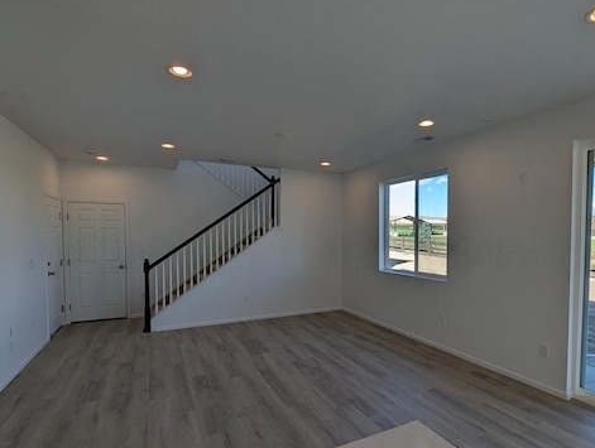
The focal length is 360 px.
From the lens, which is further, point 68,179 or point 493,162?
point 68,179

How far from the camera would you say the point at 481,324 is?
370 centimetres

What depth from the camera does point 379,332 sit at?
16.8 ft

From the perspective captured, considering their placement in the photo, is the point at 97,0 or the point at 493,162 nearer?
the point at 97,0

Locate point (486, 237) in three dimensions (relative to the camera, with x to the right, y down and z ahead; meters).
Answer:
(2.10, 0.16, 3.72)

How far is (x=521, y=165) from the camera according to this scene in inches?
133

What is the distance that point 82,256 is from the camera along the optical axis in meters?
6.23

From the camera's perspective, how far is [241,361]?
13.5 ft

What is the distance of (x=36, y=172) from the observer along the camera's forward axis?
483 cm

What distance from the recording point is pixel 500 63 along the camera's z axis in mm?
2337

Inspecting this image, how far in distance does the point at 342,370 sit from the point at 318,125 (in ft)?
8.67

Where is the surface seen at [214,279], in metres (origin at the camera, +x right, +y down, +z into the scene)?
(-1.32, 0.93, 5.90)

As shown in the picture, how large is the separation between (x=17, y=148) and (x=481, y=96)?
472 cm

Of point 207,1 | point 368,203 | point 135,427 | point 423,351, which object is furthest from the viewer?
point 368,203

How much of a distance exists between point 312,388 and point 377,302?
259 cm

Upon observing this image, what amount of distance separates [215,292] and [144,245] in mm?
1722

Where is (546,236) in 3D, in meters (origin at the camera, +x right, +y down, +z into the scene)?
(2.35, 0.12, 3.11)

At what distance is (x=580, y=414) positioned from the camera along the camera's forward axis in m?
2.57

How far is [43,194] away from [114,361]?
2.49m

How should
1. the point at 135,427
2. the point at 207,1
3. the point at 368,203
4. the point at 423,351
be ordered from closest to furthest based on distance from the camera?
1. the point at 207,1
2. the point at 135,427
3. the point at 423,351
4. the point at 368,203

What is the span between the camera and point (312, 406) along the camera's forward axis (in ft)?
9.68

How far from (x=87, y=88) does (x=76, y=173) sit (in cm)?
368

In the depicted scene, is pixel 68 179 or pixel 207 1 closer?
pixel 207 1
